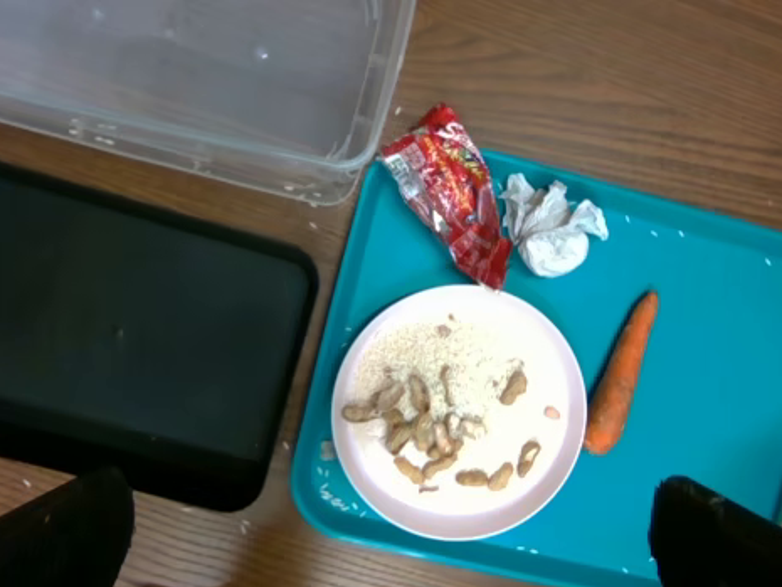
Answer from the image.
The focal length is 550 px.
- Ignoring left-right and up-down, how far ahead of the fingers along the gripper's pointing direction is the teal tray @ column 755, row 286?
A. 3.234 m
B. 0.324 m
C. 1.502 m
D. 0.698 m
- B
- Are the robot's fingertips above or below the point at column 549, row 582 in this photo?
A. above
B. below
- A
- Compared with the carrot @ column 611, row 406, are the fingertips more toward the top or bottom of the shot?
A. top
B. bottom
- B
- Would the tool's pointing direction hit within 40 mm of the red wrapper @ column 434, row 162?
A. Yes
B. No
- A
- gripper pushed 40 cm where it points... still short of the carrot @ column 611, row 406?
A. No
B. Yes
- A
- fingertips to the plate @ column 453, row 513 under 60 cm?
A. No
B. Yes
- B
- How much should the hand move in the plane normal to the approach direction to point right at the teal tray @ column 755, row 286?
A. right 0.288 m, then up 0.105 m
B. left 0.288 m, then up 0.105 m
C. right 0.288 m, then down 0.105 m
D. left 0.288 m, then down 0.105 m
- C
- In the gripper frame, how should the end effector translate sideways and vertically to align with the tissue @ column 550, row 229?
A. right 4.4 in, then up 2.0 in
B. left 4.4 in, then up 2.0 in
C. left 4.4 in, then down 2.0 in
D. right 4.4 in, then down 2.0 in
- D
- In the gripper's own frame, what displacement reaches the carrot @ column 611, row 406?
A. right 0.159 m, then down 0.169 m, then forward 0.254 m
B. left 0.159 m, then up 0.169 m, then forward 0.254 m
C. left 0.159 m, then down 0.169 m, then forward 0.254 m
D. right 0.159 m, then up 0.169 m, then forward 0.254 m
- A
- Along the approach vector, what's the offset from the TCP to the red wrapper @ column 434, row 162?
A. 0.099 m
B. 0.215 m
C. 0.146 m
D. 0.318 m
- D
